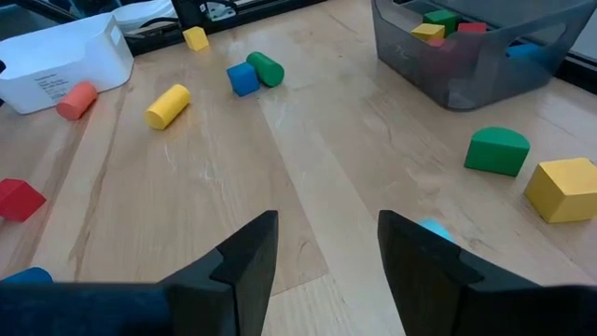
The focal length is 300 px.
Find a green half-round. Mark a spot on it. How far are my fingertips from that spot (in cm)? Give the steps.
Where the fingertips would meet: pixel (328, 221), depth ≈ 10.9 cm
Green half-round: pixel (497, 152), depth ≈ 22.9 cm
Ahead = object depth - fingertip depth = 22.9 - 10.9 = 12.0 cm
Right of the fingertips ≈ 14.1 cm
Down from the fingertips ≈ -3.2 cm
Distance = √(ahead² + right² + down²) = √(12.0² + 14.1² + (-3.2)²) = 18.8 cm
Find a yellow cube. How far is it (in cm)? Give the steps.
Position in the image: (564, 189)
Opposite edges: (559, 160), (563, 222)
Apparent size = √((563 - 559)² + (222 - 160)²) = 62 px
Physical size ≈ 4.2 cm
Depth = focal length · physical size / apparent size = 300 · 4.2 / 62 = 20.3 cm
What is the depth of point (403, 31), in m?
0.325
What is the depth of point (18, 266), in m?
0.258
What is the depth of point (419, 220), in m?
0.224
